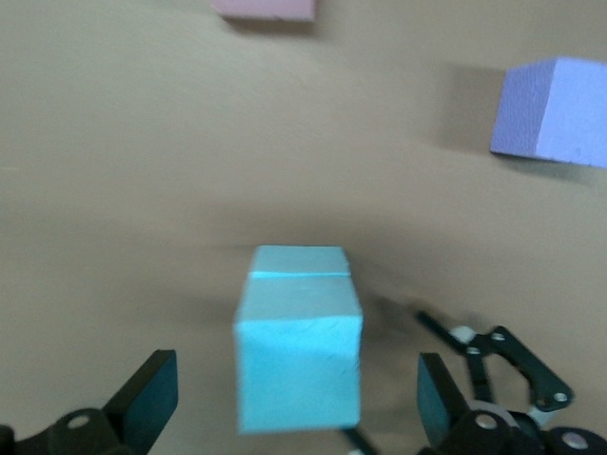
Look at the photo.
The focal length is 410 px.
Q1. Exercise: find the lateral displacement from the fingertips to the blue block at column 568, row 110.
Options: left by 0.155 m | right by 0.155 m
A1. right by 0.155 m

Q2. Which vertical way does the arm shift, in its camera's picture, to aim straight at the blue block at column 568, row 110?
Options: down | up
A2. up

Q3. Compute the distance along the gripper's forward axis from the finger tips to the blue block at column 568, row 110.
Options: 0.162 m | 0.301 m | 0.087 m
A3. 0.087 m

